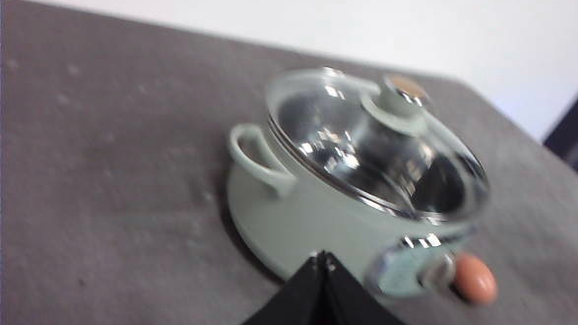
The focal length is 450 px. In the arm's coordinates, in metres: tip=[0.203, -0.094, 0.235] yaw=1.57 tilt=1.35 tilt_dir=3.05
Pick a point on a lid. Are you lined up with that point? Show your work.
Lid: at (349, 145)
Going straight down, the gripper lands: below the picture
Gap right in the picture ≈ 0.084 m
Gap up in the picture ≈ 0.339 m
Picture right, in the arm's axes = (cos(yaw), sin(yaw)) = (cos(1.57), sin(1.57)) = (0.001, 1.000)
Picture up, in the arm's axes = (-sin(yaw), cos(yaw)) = (-1.000, 0.001)
Move = gap right × picture right + gap up × picture up = 0.084 × (0.001, 1.000) + 0.339 × (-1.000, 0.001) = (-0.339, 0.084) m
Target = tip + move = (0.203, -0.094) + (-0.339, 0.084) = (-0.136, -0.010) m
Distance to move = √((-0.339)² + 0.084²) = 0.349 m
Lined up (within 0.02 m)? 0.349 ≥ 0.02, so no
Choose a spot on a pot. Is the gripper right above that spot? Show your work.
Pot: at (366, 133)
Going straight down, the gripper lands: below the picture
Gap right in the picture ≈ 0.083 m
Gap up in the picture ≈ 0.296 m
Picture right, in the arm's axes = (cos(yaw), sin(yaw)) = (cos(1.57), sin(1.57)) = (0.001, 1.000)
Picture up, in the arm's axes = (-sin(yaw), cos(yaw)) = (-1.000, 0.001)
Move = gap right × picture right + gap up × picture up = 0.083 × (0.001, 1.000) + 0.296 × (-1.000, 0.001) = (-0.296, 0.083) m
Target = tip + move = (0.203, -0.094) + (-0.296, 0.083) = (-0.093, -0.011) m
Distance to move = √((-0.296)² + 0.083²) = 0.307 m
Lined up (within 0.02 m)? 0.307 ≥ 0.02, so no
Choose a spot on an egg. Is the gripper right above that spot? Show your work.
Egg: at (476, 283)
Going straight down, the gripper lands: below the picture
Gap right in the picture ≈ 0.260 m
Gap up in the picture ≈ 0.251 m
Picture right, in the arm's axes = (cos(yaw), sin(yaw)) = (cos(1.57), sin(1.57)) = (0.001, 1.000)
Picture up, in the arm's axes = (-sin(yaw), cos(yaw)) = (-1.000, 0.001)
Move = gap right × picture right + gap up × picture up = 0.260 × (0.001, 1.000) + 0.251 × (-1.000, 0.001) = (-0.251, 0.260) m
Target = tip + move = (0.203, -0.094) + (-0.251, 0.260) = (-0.048, 0.166) m
Distance to move = √((-0.251)² + 0.260²) = 0.361 m
Lined up (within 0.02 m)? 0.361 ≥ 0.02, so no
